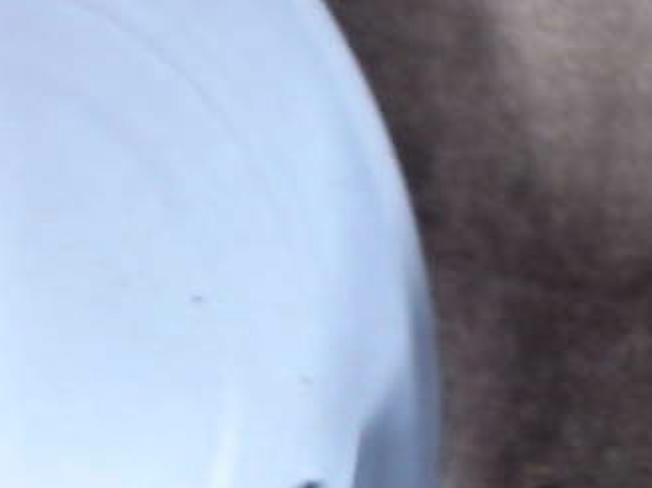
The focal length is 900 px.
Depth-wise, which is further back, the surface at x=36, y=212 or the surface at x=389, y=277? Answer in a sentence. In this photo, of the surface at x=36, y=212 and the surface at x=389, y=277, the more distant one is the surface at x=36, y=212.
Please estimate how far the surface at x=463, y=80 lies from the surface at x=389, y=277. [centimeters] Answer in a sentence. The estimated distance from the surface at x=389, y=277 to the surface at x=463, y=80 is 3.1 centimeters.
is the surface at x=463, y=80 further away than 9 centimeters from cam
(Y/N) Y
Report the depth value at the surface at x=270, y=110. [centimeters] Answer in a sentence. The estimated depth of the surface at x=270, y=110 from the camera is 13.6 centimeters.
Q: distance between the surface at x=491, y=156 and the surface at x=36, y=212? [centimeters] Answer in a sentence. The vector from the surface at x=491, y=156 to the surface at x=36, y=212 has a length of 7.5 centimeters.
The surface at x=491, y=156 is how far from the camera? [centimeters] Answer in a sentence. In this image, the depth of the surface at x=491, y=156 is roughly 13.2 centimeters.
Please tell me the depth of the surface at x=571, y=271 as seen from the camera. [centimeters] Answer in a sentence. Relative to the camera, the surface at x=571, y=271 sits at a depth of 12.7 centimeters.
